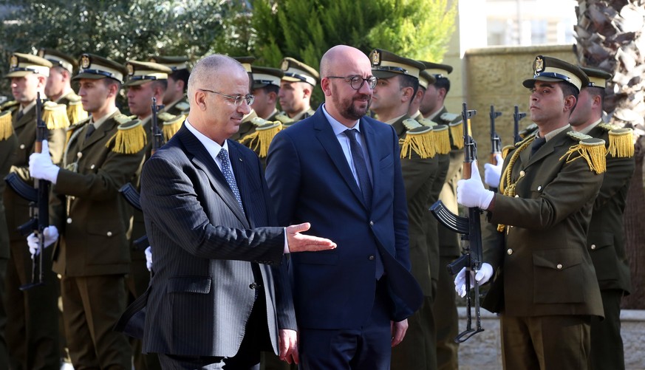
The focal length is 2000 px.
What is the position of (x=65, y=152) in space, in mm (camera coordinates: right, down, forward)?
(-1855, -235, 14461)

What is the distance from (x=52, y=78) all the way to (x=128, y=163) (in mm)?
4280

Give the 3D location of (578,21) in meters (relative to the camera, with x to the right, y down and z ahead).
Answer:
(2.17, -1.38, 16.97)

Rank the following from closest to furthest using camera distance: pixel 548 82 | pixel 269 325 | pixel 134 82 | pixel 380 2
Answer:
pixel 269 325 → pixel 548 82 → pixel 134 82 → pixel 380 2

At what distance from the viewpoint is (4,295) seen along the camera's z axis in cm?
1458

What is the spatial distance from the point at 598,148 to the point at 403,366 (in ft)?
7.23

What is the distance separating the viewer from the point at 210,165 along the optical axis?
26.5 feet

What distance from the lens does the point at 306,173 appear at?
8.90 meters

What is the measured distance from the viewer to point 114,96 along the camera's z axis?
14512 mm

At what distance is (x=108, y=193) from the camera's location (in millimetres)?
13369

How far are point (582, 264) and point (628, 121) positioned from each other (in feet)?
18.2

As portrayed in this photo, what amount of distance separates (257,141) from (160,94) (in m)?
1.19

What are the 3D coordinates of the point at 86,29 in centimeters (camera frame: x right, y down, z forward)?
(-256, -170, 2180)

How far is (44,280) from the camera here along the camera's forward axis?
594 inches

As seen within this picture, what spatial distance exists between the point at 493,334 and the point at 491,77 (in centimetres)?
658

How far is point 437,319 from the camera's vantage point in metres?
14.7

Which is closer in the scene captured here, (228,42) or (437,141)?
(437,141)

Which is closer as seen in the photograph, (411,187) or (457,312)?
(411,187)

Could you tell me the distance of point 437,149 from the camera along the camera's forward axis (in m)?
12.9

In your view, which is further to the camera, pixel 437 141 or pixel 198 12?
pixel 198 12

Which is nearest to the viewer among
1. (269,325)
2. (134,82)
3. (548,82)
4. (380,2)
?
(269,325)

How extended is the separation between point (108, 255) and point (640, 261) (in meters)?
5.21

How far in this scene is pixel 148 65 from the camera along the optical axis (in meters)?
15.0
